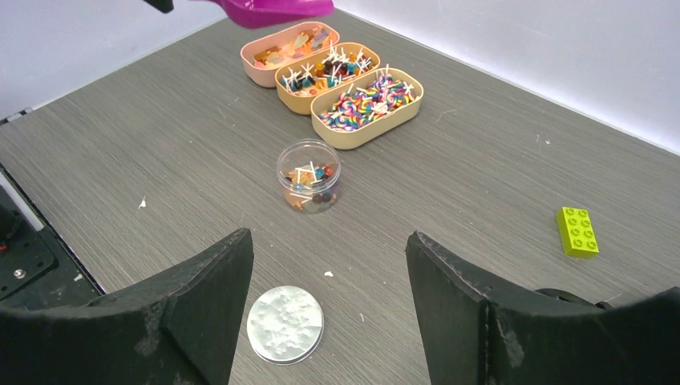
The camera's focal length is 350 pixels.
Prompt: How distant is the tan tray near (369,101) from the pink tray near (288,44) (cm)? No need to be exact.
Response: 24

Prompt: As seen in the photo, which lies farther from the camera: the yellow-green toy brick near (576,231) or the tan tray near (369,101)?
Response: tan tray

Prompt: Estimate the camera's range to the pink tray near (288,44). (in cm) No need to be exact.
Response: 69

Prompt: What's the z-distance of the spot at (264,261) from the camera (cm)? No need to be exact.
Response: 43

